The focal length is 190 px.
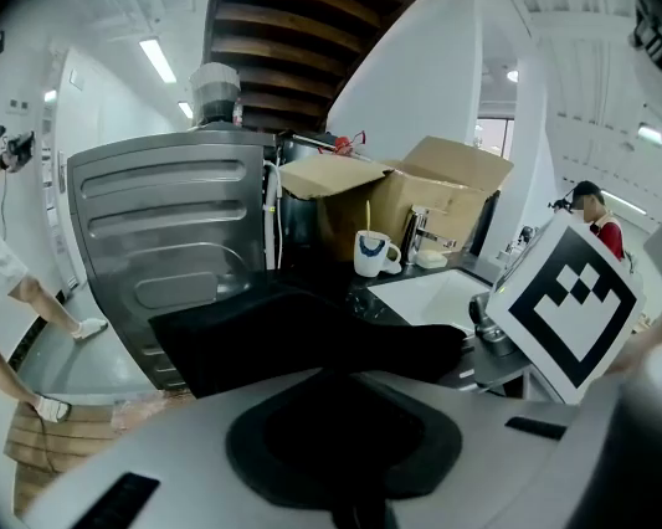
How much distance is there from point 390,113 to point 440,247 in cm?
123.7

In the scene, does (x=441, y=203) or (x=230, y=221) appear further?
(x=441, y=203)

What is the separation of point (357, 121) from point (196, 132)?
1716 mm

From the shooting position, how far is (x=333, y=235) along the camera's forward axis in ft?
2.563

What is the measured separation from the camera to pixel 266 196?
0.472m

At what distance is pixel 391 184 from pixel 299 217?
107.0 cm

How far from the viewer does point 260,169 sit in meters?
0.418

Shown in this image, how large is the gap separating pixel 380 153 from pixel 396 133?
206 millimetres

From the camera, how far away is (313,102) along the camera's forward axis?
1716 mm

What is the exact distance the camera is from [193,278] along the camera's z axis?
0.443 m

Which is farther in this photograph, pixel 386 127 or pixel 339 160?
pixel 386 127

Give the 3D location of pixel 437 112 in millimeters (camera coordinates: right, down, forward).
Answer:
(640, -956, 881)

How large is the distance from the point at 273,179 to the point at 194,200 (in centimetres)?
20.9

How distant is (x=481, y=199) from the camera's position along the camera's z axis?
60.9 centimetres

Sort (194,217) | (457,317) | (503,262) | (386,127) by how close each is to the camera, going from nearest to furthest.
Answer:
(457,317), (194,217), (503,262), (386,127)

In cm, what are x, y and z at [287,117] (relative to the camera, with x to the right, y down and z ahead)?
(-51.4, -168.5, 183.7)

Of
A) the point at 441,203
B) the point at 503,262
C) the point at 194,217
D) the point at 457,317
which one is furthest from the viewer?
the point at 503,262

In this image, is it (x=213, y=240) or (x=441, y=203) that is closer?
(x=213, y=240)

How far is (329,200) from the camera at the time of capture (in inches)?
30.05

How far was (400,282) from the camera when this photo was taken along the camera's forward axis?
447mm

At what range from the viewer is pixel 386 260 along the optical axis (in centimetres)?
44.1

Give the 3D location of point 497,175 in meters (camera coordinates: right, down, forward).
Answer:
(0.743, -0.416, 0.629)

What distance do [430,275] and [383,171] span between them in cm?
32.1
